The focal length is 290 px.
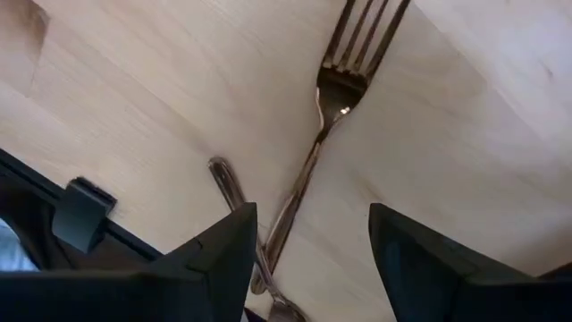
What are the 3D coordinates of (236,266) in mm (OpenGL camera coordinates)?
(-13, -27, -75)

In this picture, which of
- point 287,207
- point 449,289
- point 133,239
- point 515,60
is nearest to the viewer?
point 449,289

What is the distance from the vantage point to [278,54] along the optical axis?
0.358ft

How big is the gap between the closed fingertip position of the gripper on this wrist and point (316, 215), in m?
0.04

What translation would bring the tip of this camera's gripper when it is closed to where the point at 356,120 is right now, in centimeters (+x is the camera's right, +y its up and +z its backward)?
(1.7, 3.6, -0.7)

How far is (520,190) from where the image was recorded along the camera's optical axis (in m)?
0.12

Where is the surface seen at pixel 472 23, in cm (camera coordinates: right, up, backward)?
(6.1, 4.5, -9.4)

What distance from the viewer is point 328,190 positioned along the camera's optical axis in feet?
0.44

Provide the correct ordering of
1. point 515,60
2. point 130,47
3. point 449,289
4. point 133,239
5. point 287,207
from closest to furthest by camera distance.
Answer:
point 449,289 < point 515,60 < point 130,47 < point 287,207 < point 133,239

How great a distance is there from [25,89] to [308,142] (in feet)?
0.45

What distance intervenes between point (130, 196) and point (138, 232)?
0.03m

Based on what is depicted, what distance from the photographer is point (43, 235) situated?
0.18m

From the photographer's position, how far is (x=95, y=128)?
0.14 meters

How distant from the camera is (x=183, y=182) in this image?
0.485 ft

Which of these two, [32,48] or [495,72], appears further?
[32,48]

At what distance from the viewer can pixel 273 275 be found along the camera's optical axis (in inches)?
6.68

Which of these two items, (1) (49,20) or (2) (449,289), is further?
(1) (49,20)

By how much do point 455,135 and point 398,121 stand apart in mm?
23

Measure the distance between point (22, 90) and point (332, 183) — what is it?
154 millimetres

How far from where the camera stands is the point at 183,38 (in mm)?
112

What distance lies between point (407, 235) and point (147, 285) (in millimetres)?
65

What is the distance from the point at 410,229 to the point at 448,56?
0.06 m

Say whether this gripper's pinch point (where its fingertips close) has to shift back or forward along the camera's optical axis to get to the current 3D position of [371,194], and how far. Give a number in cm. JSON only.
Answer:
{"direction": "forward", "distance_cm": 2.3}

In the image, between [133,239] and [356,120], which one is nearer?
[356,120]

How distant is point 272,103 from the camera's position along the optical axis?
0.390 feet

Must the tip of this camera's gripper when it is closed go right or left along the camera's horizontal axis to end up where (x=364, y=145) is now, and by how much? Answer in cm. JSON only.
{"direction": "right", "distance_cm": 2.2}

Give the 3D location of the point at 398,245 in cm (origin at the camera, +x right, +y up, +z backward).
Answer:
(3.2, -2.4, -8.3)
